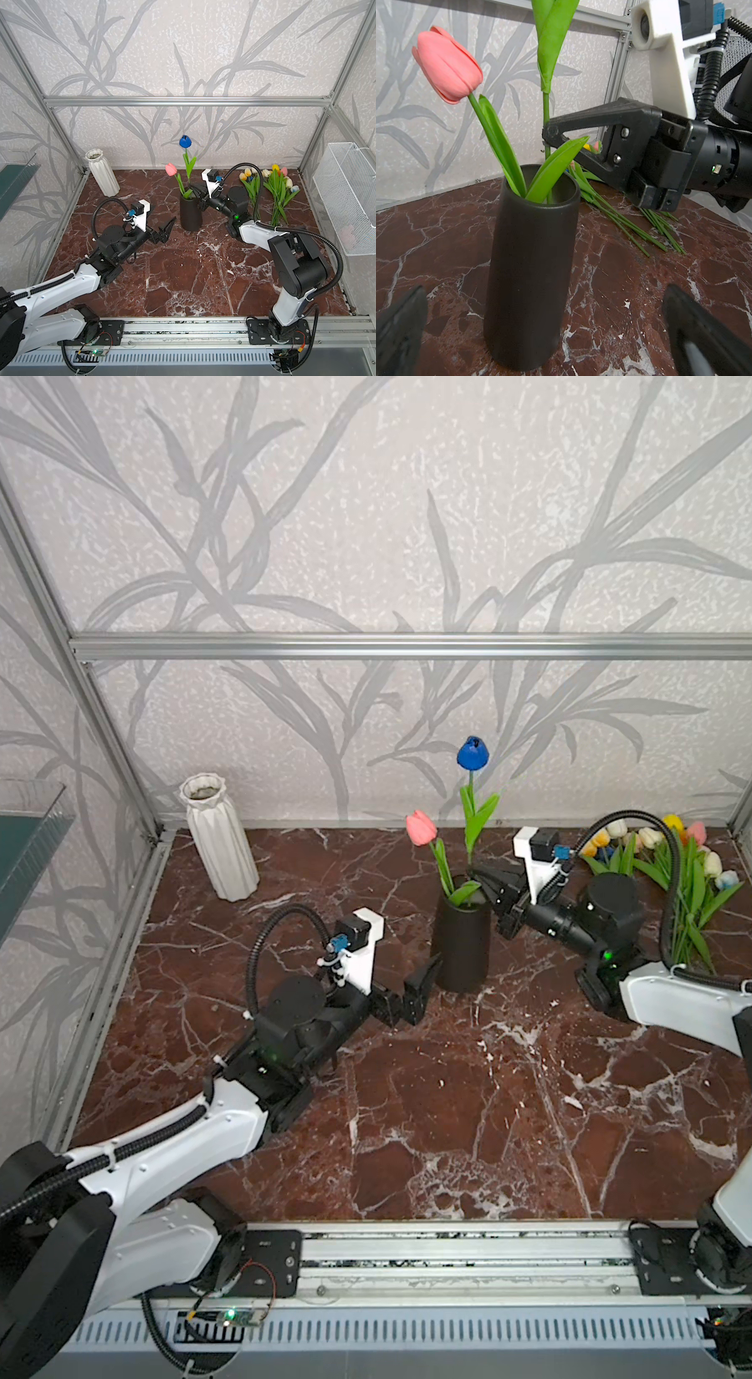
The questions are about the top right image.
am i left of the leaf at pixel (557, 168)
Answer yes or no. Yes
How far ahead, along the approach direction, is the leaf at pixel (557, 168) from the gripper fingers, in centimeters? 10.6 centimeters
